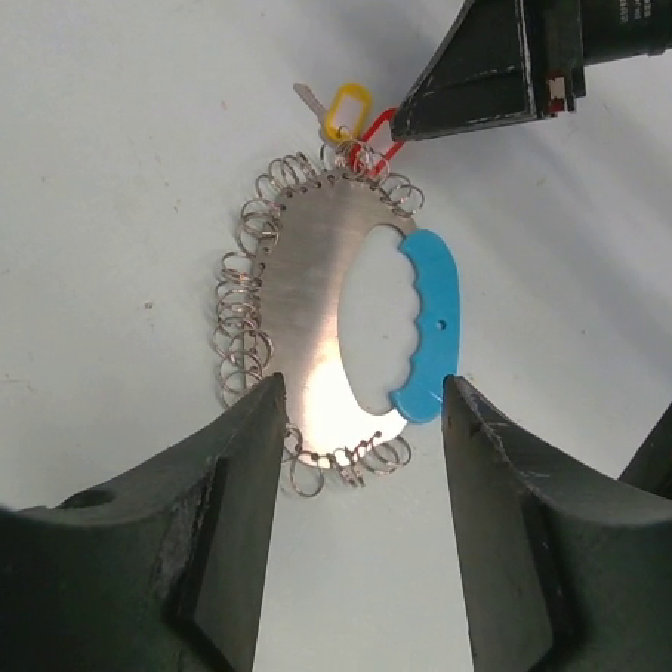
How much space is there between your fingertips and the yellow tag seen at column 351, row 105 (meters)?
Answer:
0.274 meters, roughly.
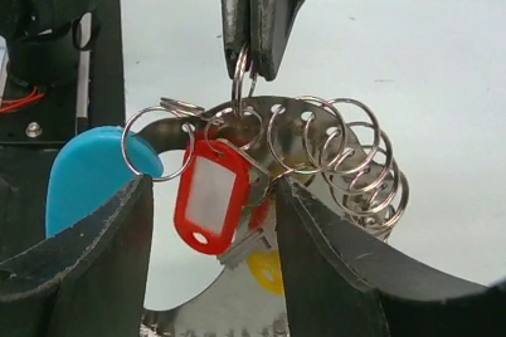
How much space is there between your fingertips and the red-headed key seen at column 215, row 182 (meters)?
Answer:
0.005 meters, roughly.
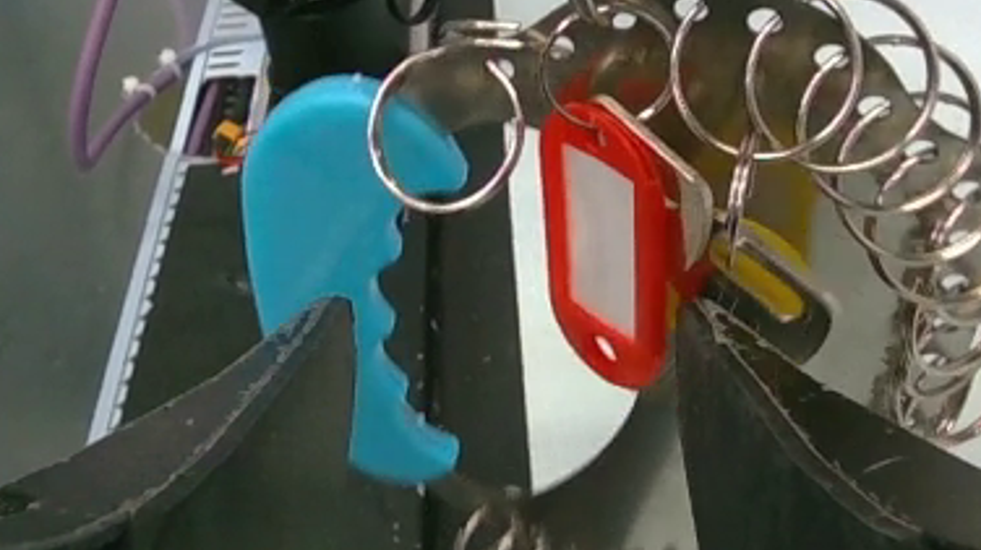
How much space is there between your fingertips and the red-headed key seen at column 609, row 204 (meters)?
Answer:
0.024 meters, roughly.
